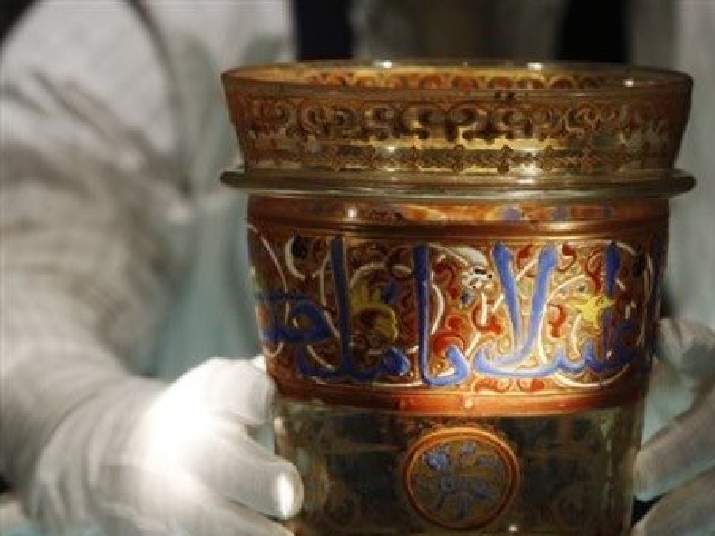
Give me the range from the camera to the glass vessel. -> The glass vessel appears at a camera distance of 1.38 metres.
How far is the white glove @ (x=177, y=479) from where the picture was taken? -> The camera sees the white glove @ (x=177, y=479) at a depth of 1.47 metres.
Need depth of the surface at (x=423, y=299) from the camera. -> The range from the camera to the surface at (x=423, y=299) is 1.38 metres.
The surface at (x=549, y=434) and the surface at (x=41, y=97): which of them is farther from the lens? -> Of the surface at (x=549, y=434) and the surface at (x=41, y=97), the one farther from the camera is the surface at (x=41, y=97).
